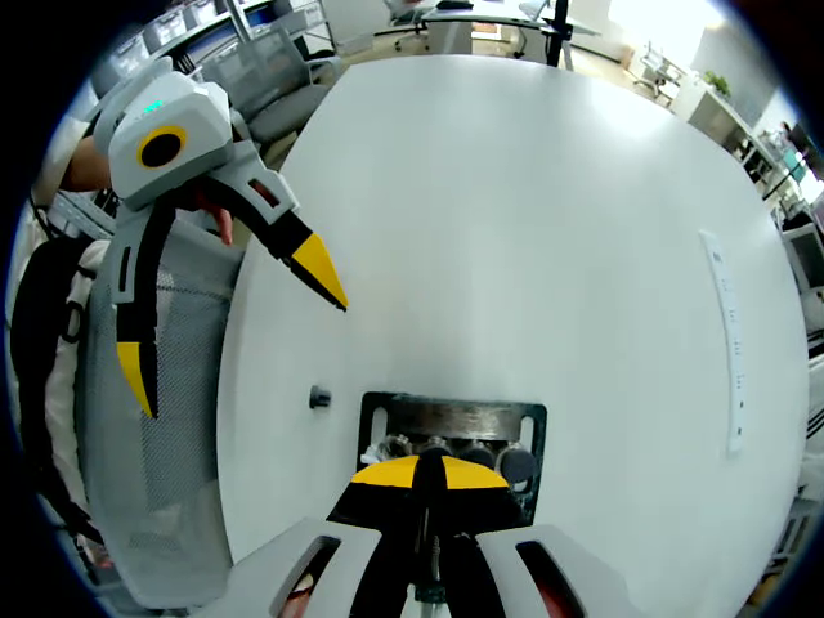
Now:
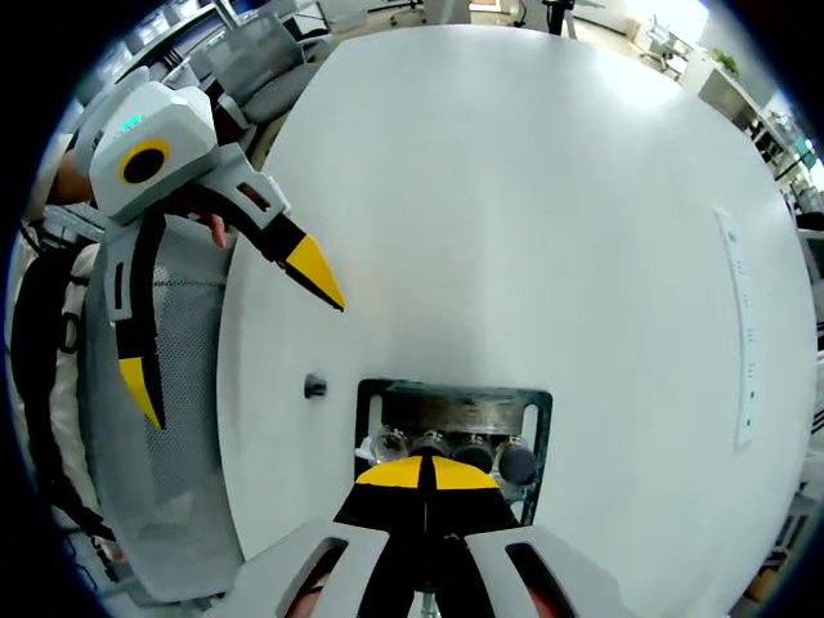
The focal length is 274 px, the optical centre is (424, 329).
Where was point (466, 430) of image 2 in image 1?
[468, 436]
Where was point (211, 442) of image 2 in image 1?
[208, 450]
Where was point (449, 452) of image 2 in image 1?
[454, 454]
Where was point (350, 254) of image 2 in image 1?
[357, 271]
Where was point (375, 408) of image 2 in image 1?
[379, 419]
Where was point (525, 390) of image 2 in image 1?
[522, 403]
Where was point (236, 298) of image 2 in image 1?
[241, 307]
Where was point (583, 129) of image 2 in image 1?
[577, 157]
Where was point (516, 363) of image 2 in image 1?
[513, 377]
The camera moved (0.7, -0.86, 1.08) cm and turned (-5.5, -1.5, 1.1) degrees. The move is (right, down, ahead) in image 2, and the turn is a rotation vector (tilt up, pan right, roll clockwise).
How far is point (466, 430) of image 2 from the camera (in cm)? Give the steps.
Match in image 1: (468, 436)
Lens distortion: small
Corrected for the turn = (468, 436) rotated by (5.5, 1.5, -1.1) degrees = (476, 406)
Shift in y = 406 − 430 = -24 px
Pixels from centre = 406 − 329 = 77 px
Depth = (focal length × move down − pixels from centre × move ahead) / shift = (274 × (-0.86) − 77 × 1.08) / (-24) = (-235.64 − 83.16) / (-24) = -318.8 / (-24) = 13.3 cm
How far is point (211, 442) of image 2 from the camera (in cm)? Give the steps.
Match in image 1: (208, 450)
Lens distortion: too large to triangulate
Depth by eye ≈ 22.7 cm
